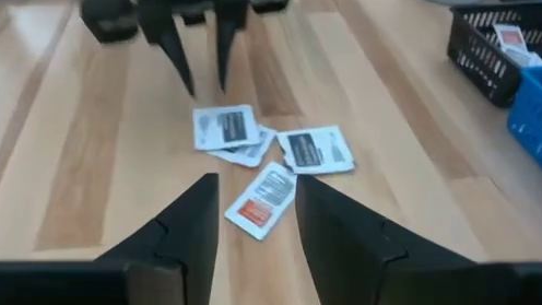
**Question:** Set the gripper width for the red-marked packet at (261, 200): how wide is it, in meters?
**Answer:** About 0.034 m.

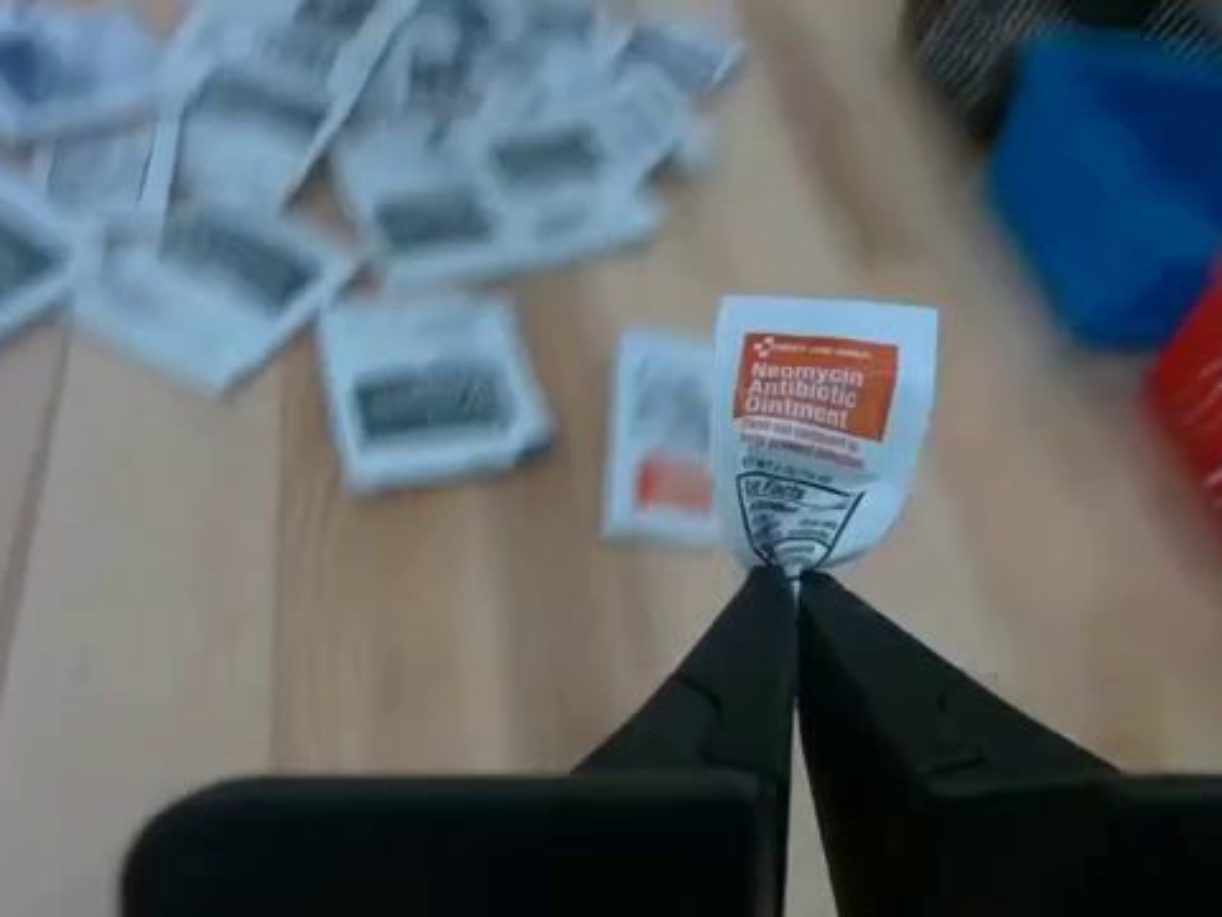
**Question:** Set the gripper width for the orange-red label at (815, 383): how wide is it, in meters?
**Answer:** About 0.012 m.

